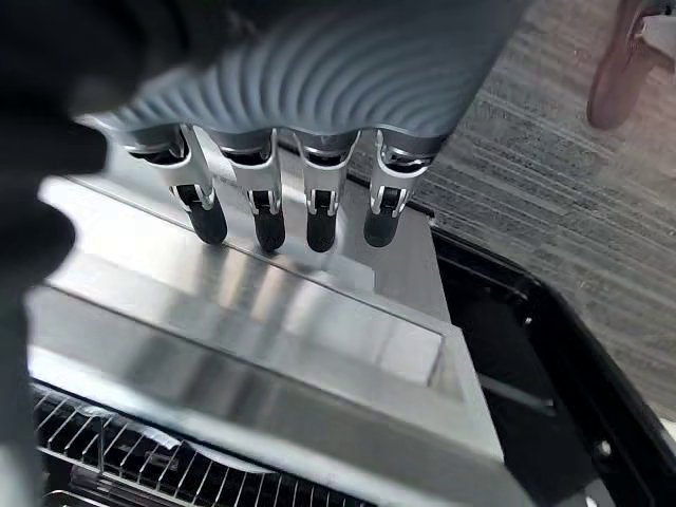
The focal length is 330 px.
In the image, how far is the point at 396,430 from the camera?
0.108 meters

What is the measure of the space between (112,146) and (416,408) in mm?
183

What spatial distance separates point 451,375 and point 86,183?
0.167 meters

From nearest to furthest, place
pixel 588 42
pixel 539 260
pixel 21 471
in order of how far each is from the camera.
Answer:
1. pixel 21 471
2. pixel 588 42
3. pixel 539 260

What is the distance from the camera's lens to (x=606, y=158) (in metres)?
0.609

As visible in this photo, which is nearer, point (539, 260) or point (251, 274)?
point (251, 274)

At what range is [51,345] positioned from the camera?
9.6cm

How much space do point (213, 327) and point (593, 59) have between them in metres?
0.733

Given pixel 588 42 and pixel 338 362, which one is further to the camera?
pixel 588 42

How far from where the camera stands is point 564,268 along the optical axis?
0.733 m

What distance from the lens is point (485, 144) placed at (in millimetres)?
611

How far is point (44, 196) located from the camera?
0.440ft

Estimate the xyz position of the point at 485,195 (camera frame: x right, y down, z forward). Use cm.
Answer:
(32.4, -14.7, 66.4)

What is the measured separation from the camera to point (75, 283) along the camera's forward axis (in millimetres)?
109

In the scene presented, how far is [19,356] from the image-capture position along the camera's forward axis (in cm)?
6.7

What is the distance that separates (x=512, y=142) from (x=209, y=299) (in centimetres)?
66.7

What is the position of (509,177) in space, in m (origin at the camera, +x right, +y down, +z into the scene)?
(0.359, -0.176, 0.640)

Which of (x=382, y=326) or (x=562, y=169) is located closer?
(x=382, y=326)

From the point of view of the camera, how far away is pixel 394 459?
0.105 m

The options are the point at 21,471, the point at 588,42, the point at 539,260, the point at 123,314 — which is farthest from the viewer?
the point at 539,260

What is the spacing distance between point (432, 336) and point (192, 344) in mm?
97

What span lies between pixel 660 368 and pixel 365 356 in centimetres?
114.5

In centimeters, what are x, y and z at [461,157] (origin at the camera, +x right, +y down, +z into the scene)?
(26.1, -21.1, 62.9)
